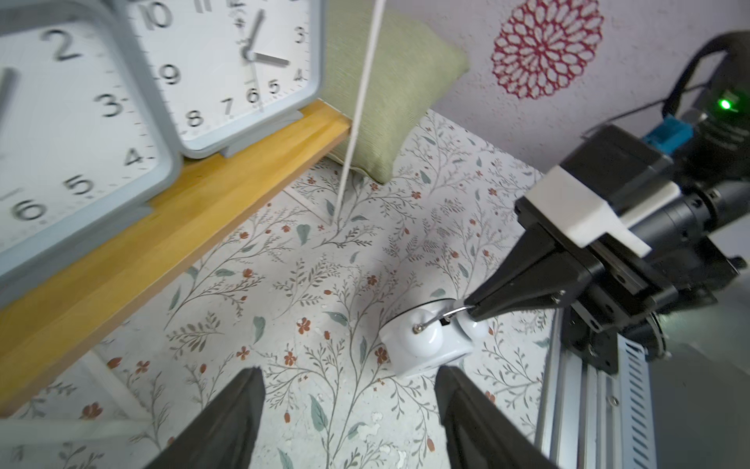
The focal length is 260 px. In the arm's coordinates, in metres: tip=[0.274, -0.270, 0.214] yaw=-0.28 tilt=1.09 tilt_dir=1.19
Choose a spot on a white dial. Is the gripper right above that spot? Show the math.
White dial: at (227, 52)
Where the gripper would land: (318, 411)
Error right in the image ~ -0.086 m
Error up in the image ~ 0.168 m
Image right, in the arm's axes = (cos(yaw), sin(yaw)) = (cos(-0.28), sin(-0.28)) = (0.961, -0.276)
Image up, in the arm's axes = (-sin(yaw), cos(yaw)) = (0.276, 0.961)
Move = error right * image right + error up * image up = -0.086 * (0.961, -0.276) + 0.168 * (0.276, 0.961) = (-0.036, 0.185) m
New position = tip + move = (0.274, -0.270) + (-0.036, 0.185) = (0.238, -0.085) m
Distance to move = sqrt((-0.036)**2 + 0.185**2) = 0.188 m
Lined up (within 0.02 m)? 0.188 >= 0.02, so no
